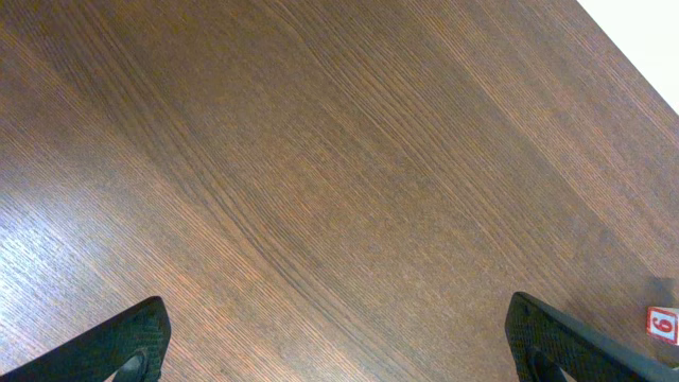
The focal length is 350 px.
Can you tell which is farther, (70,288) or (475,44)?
(475,44)

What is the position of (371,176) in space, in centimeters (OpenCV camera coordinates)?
(3.0, -1.5, 32.9)

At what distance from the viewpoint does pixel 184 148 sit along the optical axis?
1.008 ft

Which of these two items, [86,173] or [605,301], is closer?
[86,173]

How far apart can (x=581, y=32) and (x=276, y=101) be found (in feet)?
1.09

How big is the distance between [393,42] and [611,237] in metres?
0.30

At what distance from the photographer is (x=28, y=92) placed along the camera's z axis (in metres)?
0.29

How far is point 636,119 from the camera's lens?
36.8 cm

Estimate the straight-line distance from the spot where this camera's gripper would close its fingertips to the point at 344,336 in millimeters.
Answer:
247

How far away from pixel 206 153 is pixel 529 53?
0.34m

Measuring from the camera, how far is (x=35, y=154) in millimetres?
291

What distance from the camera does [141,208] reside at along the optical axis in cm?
30.1

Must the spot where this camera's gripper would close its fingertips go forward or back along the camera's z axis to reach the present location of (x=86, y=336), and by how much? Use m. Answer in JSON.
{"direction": "back", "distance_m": 0.026}

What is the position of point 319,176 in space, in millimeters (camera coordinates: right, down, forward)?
(-19, -14, 322)

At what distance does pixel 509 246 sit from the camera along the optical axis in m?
0.34

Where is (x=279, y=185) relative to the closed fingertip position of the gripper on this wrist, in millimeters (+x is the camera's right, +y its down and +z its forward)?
(-55, -40, 222)

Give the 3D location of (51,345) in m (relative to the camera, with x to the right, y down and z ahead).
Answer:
(-0.245, 0.130, 0.289)

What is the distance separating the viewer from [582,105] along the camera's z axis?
360mm

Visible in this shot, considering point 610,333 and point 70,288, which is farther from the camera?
point 610,333

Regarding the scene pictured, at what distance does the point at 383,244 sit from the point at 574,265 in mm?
205

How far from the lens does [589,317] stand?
35.4cm

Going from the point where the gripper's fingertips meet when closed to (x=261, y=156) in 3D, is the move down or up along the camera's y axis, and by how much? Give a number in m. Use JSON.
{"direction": "up", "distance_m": 0.066}

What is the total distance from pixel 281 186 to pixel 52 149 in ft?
0.65

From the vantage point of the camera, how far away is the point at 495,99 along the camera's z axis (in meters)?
0.35

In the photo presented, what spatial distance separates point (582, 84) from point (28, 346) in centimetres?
57.8
